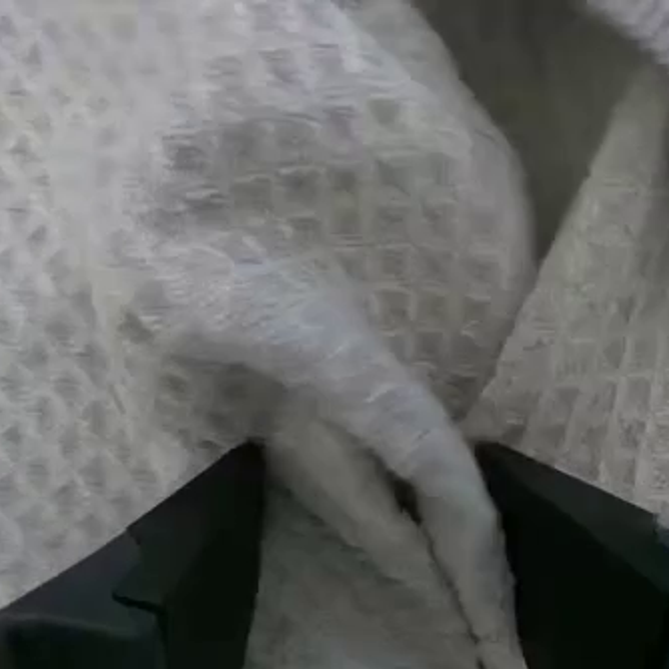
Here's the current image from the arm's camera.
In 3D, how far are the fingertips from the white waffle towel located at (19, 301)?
Around 6.5 centimetres.
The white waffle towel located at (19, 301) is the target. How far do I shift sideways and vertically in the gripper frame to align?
Left: 5.8 centimetres, up: 2.9 centimetres.
